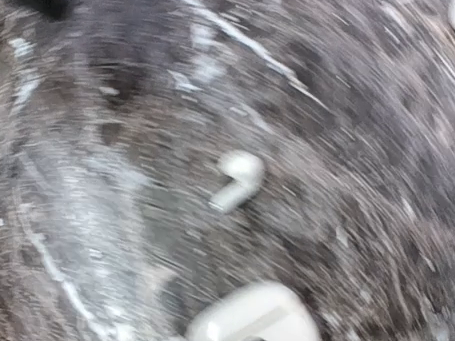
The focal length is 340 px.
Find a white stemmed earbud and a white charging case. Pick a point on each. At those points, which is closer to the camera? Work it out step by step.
White stemmed earbud: pixel (243, 167), depth ≈ 16.1 cm
White charging case: pixel (254, 340), depth ≈ 13.1 cm
Compare the depths: 13.1 < 16.1
Closer to the camera: white charging case
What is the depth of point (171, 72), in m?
0.190
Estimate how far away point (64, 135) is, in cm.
19.0
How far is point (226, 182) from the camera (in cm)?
17.1
